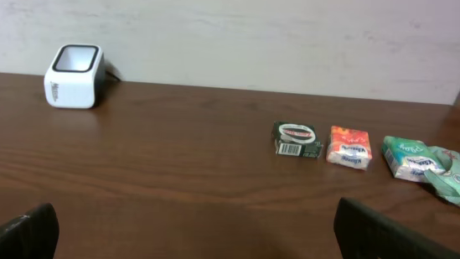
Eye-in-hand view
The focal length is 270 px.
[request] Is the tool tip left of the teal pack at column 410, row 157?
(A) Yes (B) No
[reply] A
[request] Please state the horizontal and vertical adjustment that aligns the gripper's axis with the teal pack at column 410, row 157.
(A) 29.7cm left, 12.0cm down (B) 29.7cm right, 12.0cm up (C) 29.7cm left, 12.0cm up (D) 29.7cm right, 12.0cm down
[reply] D
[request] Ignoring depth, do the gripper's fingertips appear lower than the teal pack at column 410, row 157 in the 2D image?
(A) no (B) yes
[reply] B
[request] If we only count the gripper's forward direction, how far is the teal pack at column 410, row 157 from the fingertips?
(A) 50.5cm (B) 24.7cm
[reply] B
